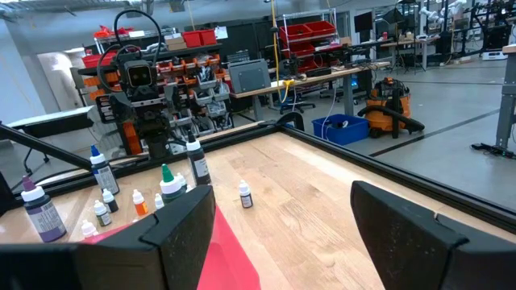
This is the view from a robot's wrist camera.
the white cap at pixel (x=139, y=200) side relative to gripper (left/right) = left
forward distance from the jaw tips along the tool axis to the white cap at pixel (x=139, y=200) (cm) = 31.2
